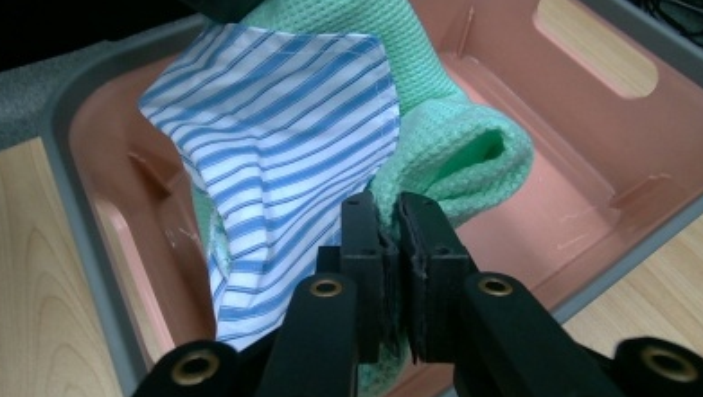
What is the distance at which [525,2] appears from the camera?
240mm

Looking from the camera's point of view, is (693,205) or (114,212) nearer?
(693,205)

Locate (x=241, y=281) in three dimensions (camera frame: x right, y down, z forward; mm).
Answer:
(-30, 23, 109)

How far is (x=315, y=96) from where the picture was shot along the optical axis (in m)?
0.129

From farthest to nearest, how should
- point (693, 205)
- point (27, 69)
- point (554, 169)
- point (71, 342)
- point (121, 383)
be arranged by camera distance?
point (27, 69) > point (554, 169) > point (71, 342) > point (693, 205) > point (121, 383)

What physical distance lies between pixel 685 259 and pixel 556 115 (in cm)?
11.3

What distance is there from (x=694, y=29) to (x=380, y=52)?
176.4cm

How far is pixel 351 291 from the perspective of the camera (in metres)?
0.068

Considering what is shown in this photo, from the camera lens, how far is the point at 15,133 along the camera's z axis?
1076 mm

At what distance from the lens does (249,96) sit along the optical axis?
0.132 m

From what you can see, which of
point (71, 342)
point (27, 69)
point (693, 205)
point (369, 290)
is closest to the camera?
point (369, 290)

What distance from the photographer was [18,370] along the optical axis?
0.196 meters

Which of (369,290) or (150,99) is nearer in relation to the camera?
(369,290)

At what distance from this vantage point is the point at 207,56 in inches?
5.31

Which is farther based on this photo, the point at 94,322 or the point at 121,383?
the point at 94,322

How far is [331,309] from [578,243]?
210 millimetres

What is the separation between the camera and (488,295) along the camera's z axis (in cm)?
6.5

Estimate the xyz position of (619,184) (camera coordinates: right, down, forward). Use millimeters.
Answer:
(162, -9, 234)

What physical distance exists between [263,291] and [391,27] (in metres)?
0.086

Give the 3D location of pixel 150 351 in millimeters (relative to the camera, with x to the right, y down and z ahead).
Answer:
(-68, 52, 132)

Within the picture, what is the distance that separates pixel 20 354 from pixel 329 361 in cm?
22.8

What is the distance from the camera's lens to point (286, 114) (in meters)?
0.133

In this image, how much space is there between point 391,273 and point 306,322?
0.097ft
